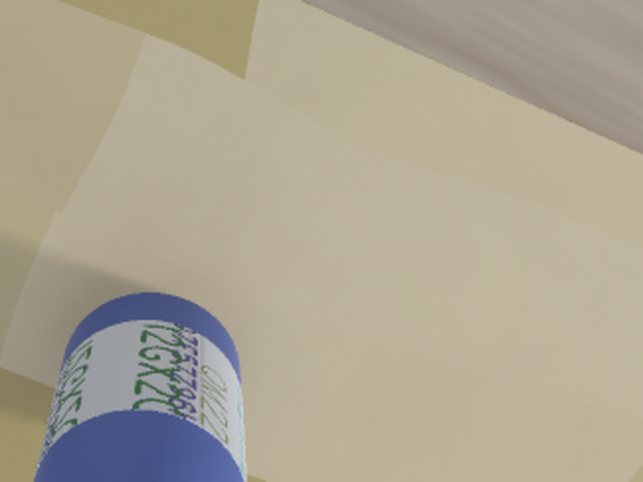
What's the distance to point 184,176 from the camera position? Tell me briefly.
Somewhere near 26.3cm.
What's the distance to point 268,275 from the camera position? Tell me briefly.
Somewhere near 27.4cm.
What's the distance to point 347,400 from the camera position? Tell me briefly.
Somewhere near 28.8cm.
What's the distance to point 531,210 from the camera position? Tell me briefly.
Somewhere near 27.3cm.
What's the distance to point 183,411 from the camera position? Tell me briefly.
Somewhere near 22.6cm.
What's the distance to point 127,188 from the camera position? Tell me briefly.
Somewhere near 26.3cm.
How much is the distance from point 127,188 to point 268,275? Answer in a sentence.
That's roughly 3.8cm.
